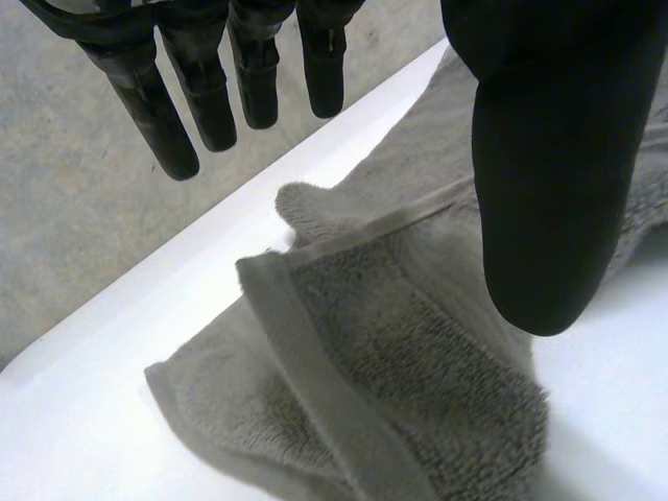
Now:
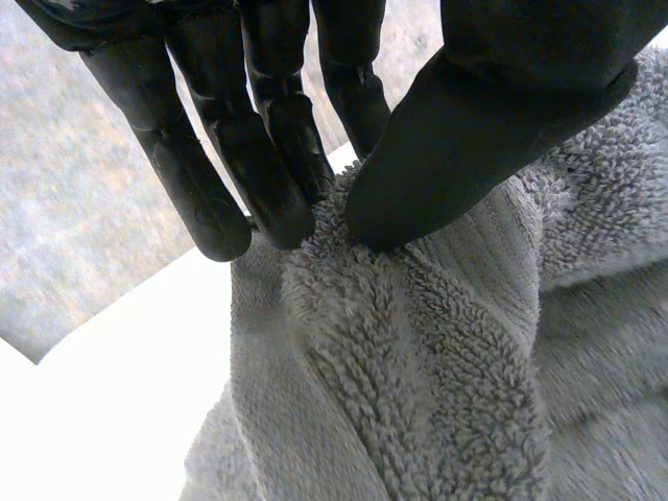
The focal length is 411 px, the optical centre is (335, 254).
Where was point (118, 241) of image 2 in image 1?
[77, 246]
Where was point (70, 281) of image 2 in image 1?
[29, 288]
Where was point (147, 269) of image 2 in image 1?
[109, 273]
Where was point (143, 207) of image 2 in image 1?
[100, 210]
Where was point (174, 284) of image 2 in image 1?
[134, 285]
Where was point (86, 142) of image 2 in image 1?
[36, 147]
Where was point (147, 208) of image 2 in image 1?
[105, 211]
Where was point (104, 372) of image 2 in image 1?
[59, 374]
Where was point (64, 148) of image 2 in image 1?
[14, 155]
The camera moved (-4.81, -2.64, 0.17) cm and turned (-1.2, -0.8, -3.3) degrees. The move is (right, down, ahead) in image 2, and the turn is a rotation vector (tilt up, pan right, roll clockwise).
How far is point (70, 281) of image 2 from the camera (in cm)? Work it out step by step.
Match in image 1: (29, 288)
Lens distortion: small
Without the rotation = (29, 288) rotated by (1.2, 0.8, 3.3) degrees = (37, 262)
Disparity in x = 37 − 70 = -33 px
Pixels from centre = 37 − 335 = -298 px
Depth = (focal length × move right − pixels from centre × move ahead) / disparity = (411 × (-4.81) − (-298) × 0.17) / (-33) = (-1976.91 − (-50.66)) / (-33) = -1926.25 / (-33) = 58.4 cm
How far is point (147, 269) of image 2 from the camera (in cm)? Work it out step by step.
Match in image 1: (109, 273)
Lens distortion: small
Without the rotation = (109, 273) rotated by (1.2, 0.8, 3.3) degrees = (116, 252)
Disparity in x = 116 − 147 = -31 px
Pixels from centre = 116 − 335 = -219 px
Depth = (focal length × move right − pixels from centre × move ahead) / disparity = (411 × (-4.81) − (-219) × 0.17) / (-31) = (-1976.91 − (-37.23)) / (-31) = -1939.68 / (-31) = 62.6 cm
